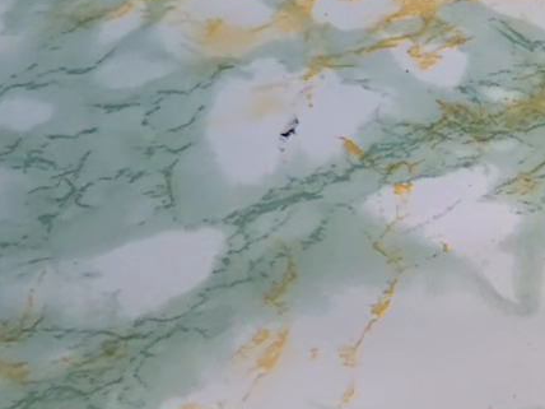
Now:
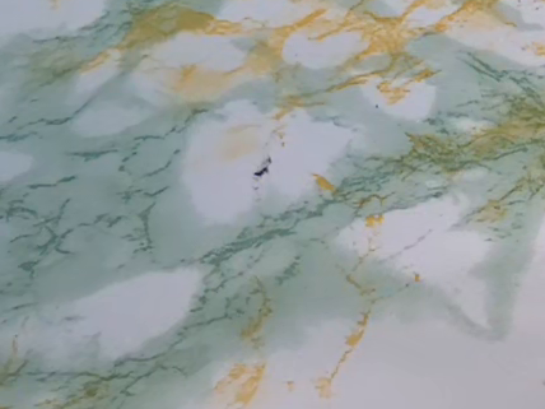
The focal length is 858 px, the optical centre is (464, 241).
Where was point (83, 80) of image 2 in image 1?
[106, 30]
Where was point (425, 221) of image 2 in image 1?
[455, 190]
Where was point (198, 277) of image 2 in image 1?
[221, 237]
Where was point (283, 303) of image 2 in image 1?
[308, 269]
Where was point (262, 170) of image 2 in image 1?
[289, 131]
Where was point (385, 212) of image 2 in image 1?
[413, 179]
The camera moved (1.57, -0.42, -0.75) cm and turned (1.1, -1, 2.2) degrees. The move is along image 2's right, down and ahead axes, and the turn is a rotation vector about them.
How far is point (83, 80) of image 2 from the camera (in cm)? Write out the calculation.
Match in image 1: (106, 30)
Lens distortion: small, but non-square pixels can throw off triangulation
Depth by eye ~ 31.0 cm
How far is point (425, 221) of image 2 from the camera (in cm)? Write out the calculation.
Match in image 1: (455, 190)
Lens distortion: small
Without the rotation = (455, 190) rotated by (-1.1, 1, -2.2) degrees = (468, 207)
Disparity in x = 468 - 425 = 43 px
Pixels from centre = 468 - 464 = 4 px
Depth = (focal length * move right - pixels from centre * move ahead) / disparity = (858 * 1.57 - 4 * (-0.75)) / 43 = (1347.06 - (-3)) / 43 = 1350.06 / 43 = 31.4 cm
